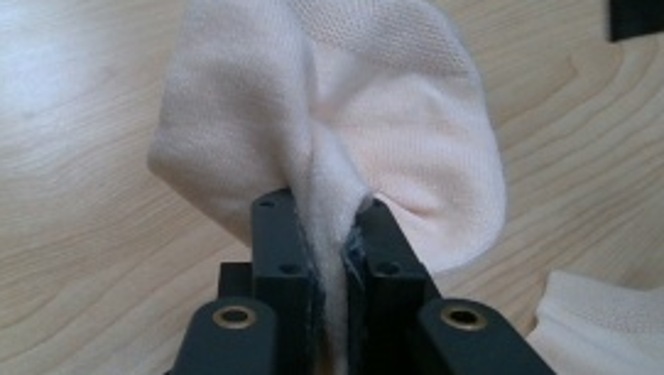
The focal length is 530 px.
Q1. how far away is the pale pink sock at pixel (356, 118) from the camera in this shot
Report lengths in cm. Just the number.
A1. 11.7

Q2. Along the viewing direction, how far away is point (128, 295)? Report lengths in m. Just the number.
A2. 0.157

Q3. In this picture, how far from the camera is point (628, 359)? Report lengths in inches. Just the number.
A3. 7.3

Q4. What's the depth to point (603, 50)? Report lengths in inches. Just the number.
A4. 13.2

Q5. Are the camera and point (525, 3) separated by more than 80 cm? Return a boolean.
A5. false

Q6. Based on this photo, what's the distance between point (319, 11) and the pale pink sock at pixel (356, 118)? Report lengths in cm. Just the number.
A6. 2.3

